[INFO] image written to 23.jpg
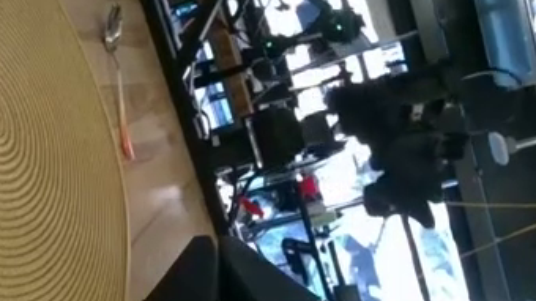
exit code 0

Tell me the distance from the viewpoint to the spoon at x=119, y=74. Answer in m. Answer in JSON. {"value_m": 0.53}
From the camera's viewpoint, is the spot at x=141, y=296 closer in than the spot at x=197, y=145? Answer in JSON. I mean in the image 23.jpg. {"value": true}
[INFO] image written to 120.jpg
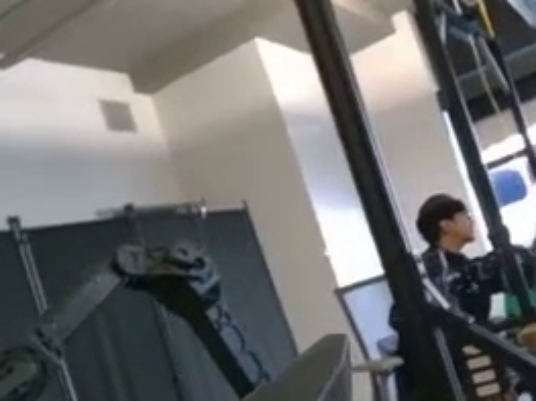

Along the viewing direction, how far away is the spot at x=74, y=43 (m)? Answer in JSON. {"value_m": 4.01}
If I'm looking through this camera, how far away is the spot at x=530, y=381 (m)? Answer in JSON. {"value_m": 0.70}
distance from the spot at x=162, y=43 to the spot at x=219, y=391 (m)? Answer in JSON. {"value_m": 2.10}
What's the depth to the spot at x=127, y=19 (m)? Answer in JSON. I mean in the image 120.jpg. {"value_m": 3.93}
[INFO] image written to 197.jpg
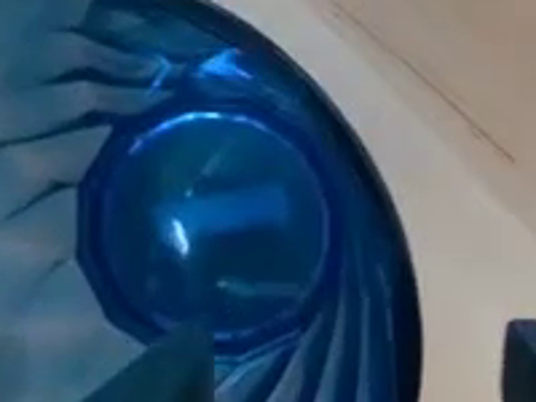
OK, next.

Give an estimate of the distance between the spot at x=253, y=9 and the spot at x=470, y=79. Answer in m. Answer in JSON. {"value_m": 0.05}
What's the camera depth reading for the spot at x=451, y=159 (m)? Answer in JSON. {"value_m": 0.21}
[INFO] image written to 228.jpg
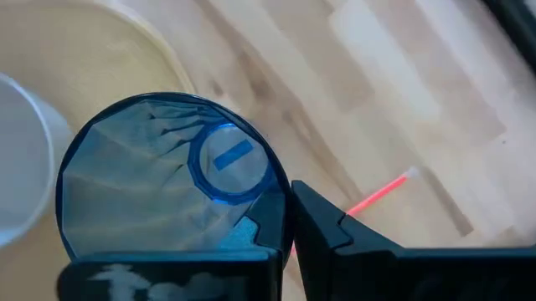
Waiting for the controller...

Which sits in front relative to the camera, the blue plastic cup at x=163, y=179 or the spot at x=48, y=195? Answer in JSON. {"value": "blue plastic cup at x=163, y=179"}
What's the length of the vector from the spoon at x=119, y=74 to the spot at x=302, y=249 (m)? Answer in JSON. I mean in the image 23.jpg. {"value_m": 4.17}
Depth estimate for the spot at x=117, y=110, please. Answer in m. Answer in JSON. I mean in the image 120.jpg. {"value_m": 4.30}
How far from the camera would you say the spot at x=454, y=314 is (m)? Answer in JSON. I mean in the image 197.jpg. {"value_m": 0.21}
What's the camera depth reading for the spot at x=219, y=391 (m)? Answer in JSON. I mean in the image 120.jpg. {"value_m": 3.44}
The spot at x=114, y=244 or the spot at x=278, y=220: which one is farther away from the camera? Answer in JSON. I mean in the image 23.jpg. {"value": "spot at x=278, y=220"}
